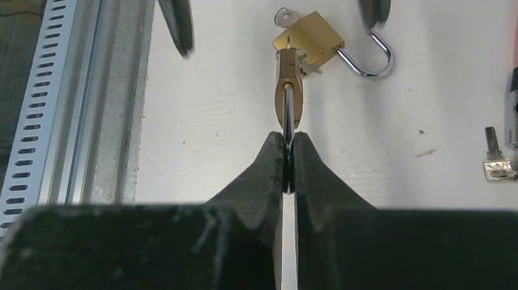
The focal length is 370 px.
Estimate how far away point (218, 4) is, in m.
0.356
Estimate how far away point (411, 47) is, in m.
0.308
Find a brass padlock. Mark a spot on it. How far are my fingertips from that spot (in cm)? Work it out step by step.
Where the fingertips would meet: pixel (290, 141), depth: about 14.9 cm
Brass padlock: pixel (312, 34), depth: about 30.8 cm
Forward = object depth - fingertip depth = 30.8 - 14.9 = 15.9 cm
Right of the fingertips: about 1.7 cm
Down from the fingertips: about -6.9 cm
Total distance = sqrt(forward^2 + right^2 + down^2) = sqrt(15.9^2 + 1.7^2 + (-6.9)^2) = 17.4 cm
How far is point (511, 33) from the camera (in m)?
0.299
